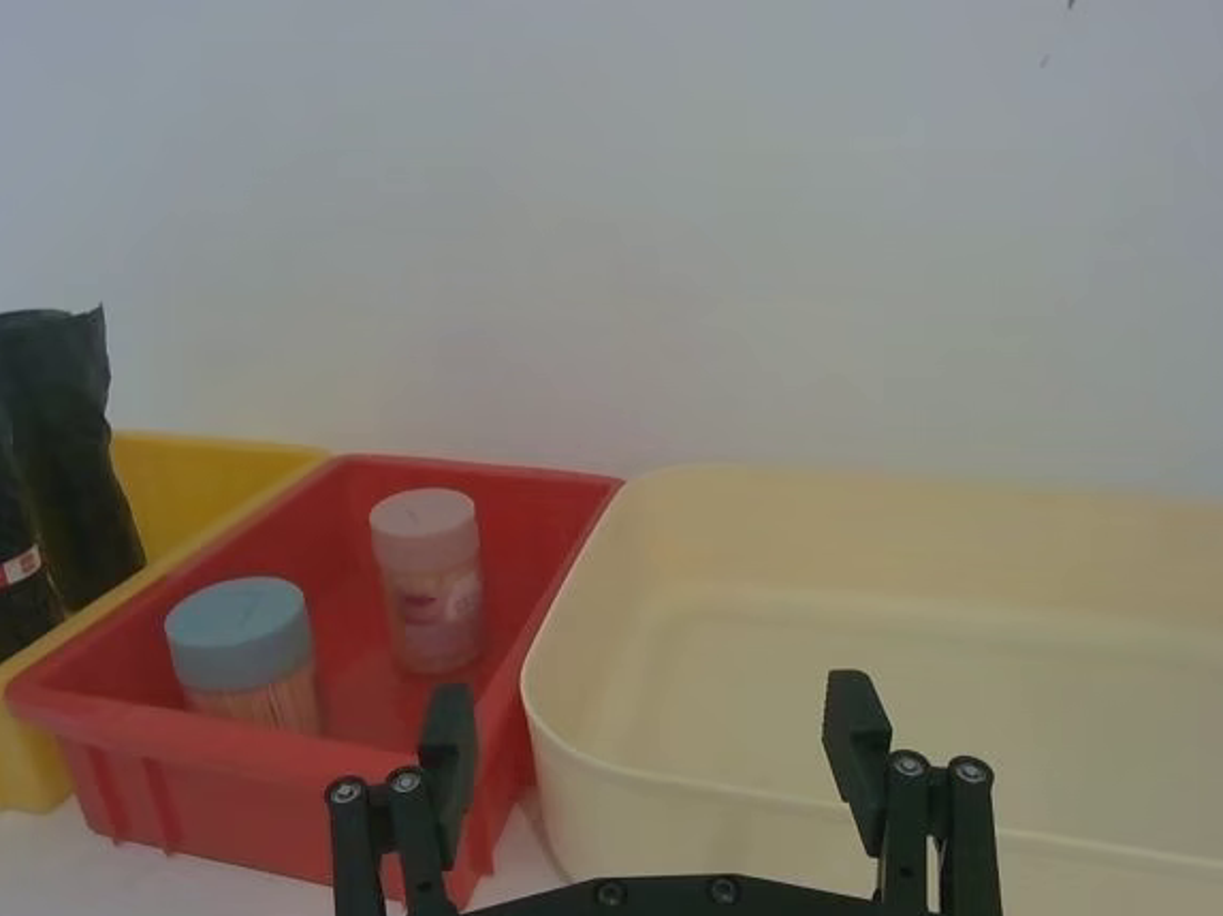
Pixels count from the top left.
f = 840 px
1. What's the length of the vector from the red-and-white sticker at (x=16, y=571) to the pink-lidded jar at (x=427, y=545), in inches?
6.8 inches
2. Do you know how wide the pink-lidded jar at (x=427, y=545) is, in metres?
0.045 metres
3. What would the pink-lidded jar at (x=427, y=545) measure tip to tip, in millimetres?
87 millimetres
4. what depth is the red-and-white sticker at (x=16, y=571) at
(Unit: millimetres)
354 millimetres
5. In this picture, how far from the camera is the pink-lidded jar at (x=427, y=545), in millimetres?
373 millimetres
